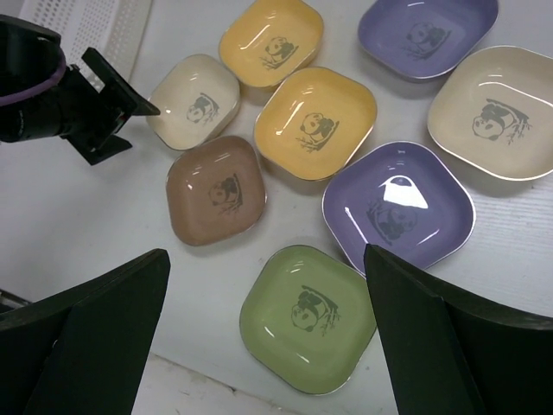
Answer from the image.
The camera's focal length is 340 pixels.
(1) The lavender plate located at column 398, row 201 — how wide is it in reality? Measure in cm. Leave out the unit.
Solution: 14.3
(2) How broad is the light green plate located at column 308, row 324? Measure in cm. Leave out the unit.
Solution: 14.2
